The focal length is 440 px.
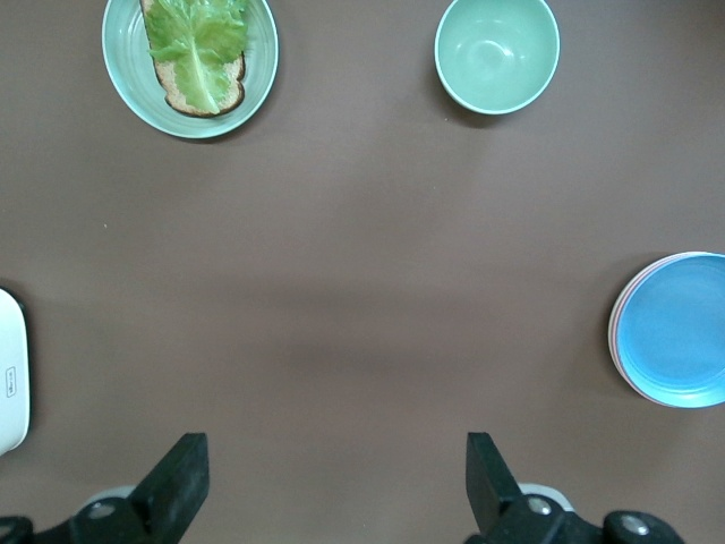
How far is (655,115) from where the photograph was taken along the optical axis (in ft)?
1.740

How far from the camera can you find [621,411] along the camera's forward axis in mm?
600

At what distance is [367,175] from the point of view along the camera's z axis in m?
0.543

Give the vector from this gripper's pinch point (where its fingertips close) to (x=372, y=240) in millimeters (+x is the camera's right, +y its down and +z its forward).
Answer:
(18, -108, 393)

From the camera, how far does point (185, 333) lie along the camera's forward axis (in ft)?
1.903

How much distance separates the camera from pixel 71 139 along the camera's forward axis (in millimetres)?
537

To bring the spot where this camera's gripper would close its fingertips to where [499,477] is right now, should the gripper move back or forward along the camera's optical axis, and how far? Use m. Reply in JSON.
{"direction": "back", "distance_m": 0.046}

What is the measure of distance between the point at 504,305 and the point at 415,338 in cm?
12.4

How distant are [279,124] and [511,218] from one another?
1.019 ft

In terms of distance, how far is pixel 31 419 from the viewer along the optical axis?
23.77 inches

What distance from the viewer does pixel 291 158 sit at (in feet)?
1.771

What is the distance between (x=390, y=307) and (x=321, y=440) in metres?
0.211

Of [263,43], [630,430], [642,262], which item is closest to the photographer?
[263,43]

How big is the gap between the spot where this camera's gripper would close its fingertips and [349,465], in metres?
0.493

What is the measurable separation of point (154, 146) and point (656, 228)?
0.639 m

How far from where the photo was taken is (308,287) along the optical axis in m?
0.567

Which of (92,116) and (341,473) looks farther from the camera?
(341,473)

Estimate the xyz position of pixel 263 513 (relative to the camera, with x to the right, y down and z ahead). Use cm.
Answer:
(-14.8, 34.2, 62.9)

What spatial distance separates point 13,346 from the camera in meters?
0.549

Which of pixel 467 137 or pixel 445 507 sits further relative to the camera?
pixel 445 507

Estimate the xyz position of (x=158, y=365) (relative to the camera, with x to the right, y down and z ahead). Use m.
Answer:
(-0.280, 0.119, 0.588)

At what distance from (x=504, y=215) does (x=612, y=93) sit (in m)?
0.192

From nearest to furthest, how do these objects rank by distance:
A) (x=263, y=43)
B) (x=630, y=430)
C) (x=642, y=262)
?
(x=263, y=43) < (x=642, y=262) < (x=630, y=430)

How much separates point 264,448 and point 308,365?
0.455ft

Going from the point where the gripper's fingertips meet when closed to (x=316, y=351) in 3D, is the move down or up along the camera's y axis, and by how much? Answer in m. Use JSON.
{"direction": "down", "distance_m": 0.037}

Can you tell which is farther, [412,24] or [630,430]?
[630,430]

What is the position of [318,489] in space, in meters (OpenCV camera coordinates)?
(-0.067, 0.301, 0.621)
